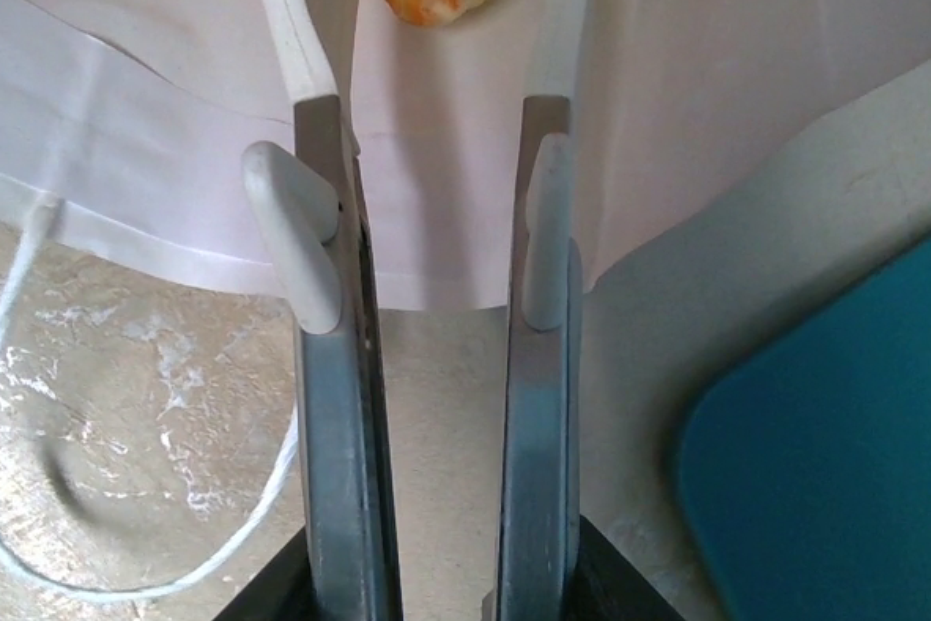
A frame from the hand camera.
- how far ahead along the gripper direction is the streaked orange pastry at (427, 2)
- About 15 centimeters.
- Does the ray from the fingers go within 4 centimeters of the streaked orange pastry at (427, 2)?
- No.
